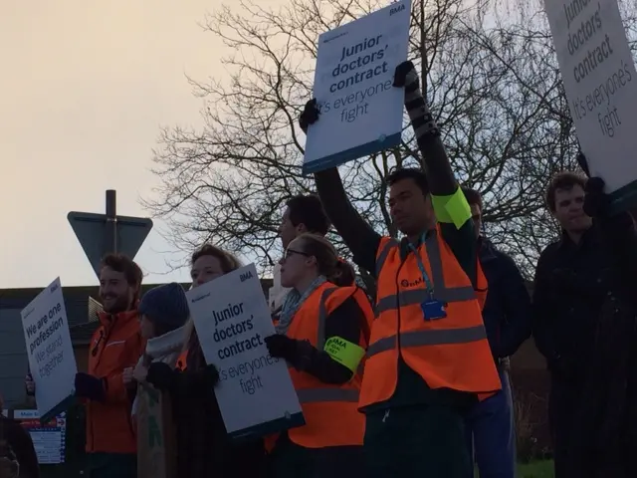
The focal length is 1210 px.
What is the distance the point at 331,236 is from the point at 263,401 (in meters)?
16.0

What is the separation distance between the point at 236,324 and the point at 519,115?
53.6 ft

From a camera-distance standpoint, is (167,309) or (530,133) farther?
(530,133)

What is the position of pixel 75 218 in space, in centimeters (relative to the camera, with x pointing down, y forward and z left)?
(-17, 1029, 207)

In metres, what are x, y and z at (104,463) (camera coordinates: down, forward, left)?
(1.29, 6.95, 1.23)

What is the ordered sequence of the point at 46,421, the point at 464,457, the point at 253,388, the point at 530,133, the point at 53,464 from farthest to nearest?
1. the point at 530,133
2. the point at 53,464
3. the point at 46,421
4. the point at 253,388
5. the point at 464,457

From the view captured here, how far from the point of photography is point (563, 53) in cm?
514

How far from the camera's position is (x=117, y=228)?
10.5 meters

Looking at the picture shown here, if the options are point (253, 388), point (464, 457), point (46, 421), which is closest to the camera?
point (464, 457)

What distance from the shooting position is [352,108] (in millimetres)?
5617

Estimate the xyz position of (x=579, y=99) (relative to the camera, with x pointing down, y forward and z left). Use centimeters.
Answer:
(-58, 499, -108)

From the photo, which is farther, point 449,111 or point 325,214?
point 449,111

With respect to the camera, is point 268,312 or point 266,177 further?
point 266,177

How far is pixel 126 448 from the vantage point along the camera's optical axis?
6.95 m

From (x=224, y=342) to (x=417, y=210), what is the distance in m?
1.42

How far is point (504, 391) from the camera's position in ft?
20.2

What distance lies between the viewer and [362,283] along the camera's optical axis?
1934 centimetres

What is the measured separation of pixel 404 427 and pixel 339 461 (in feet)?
2.80

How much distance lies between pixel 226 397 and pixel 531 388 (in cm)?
2134

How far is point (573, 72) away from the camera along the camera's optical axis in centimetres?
504

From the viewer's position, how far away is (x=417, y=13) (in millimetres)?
23141

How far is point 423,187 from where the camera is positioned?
5.33 meters

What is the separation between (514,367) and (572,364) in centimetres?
2353
